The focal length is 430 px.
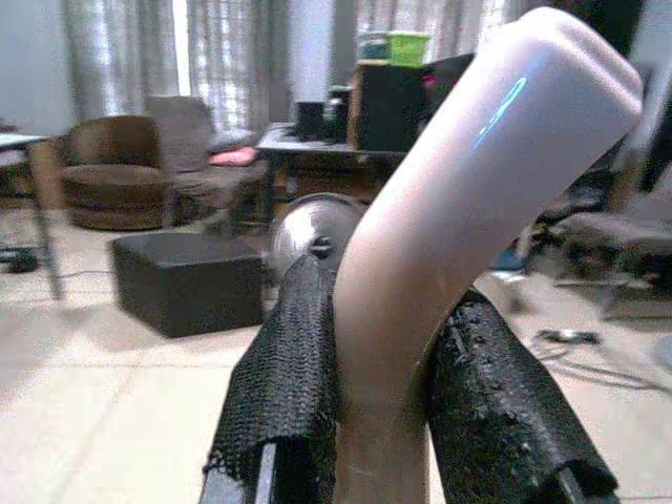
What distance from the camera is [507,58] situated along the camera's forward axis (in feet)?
0.21

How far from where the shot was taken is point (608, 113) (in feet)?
0.20

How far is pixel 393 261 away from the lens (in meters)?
0.07

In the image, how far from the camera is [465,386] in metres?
0.06

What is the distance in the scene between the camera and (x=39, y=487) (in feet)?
3.02

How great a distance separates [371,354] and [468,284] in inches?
0.77

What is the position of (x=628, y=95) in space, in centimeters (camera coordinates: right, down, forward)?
(4.3, -2.3, 6.2)

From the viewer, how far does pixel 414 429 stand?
0.08 metres

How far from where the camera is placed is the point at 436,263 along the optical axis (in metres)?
0.06

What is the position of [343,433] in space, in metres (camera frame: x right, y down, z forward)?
(0.001, 0.033, 0.076)

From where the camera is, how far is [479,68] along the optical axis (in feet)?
0.22

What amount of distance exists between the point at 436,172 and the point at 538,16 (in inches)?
1.13

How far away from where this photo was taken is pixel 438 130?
6.7 centimetres

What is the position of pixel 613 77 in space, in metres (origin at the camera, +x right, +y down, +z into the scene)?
(0.041, -0.025, 0.062)

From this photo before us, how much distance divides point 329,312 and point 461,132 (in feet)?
0.12
